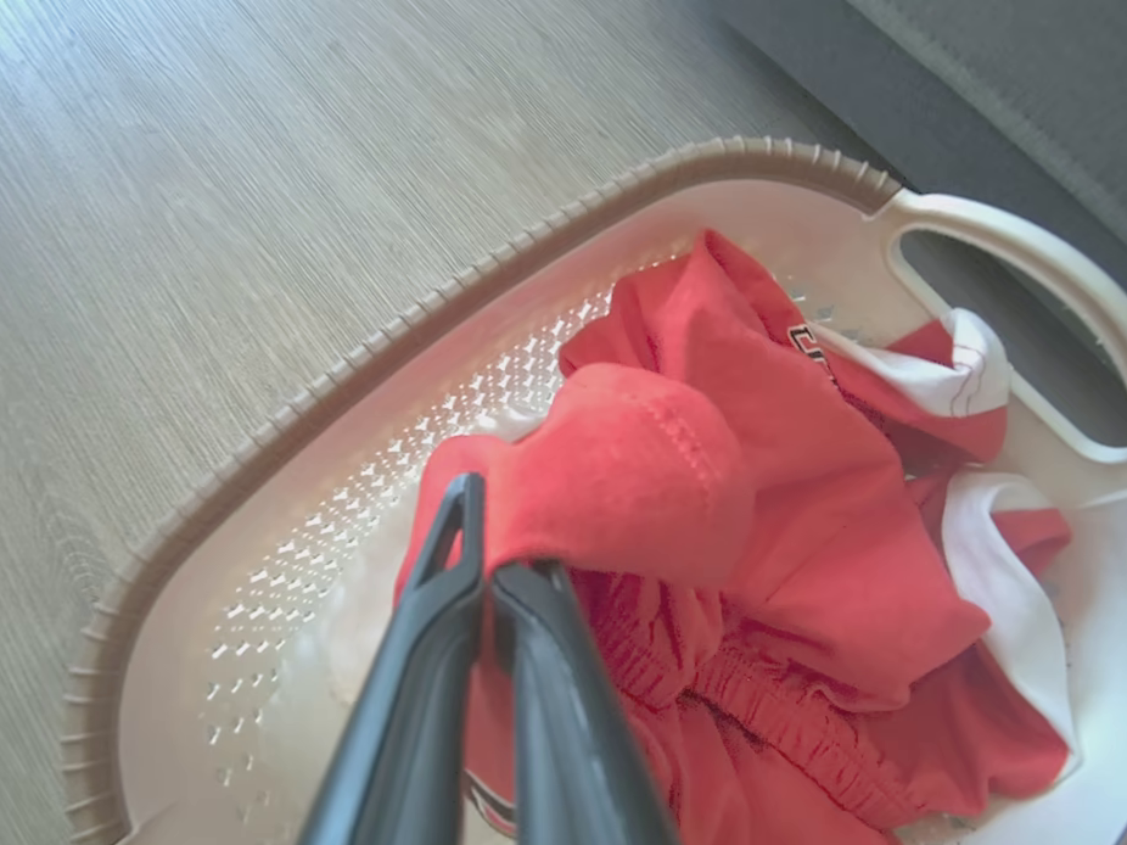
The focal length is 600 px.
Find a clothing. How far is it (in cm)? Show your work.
Position in the image: (830, 716)
Endpoints: (591, 324), (1020, 794)
Apparent size = √((1020 - 591)² + (794 - 324)²) = 636 px
Actual size ≈ 20.5 cm
Depth = focal length · actual size / apparent size = 600 · 20.5 / 636 = 19.3 cm
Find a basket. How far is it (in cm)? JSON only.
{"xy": [186, 795], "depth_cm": 16.9}
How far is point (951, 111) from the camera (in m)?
0.269
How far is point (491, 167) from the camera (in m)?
0.370
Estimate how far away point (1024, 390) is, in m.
0.196
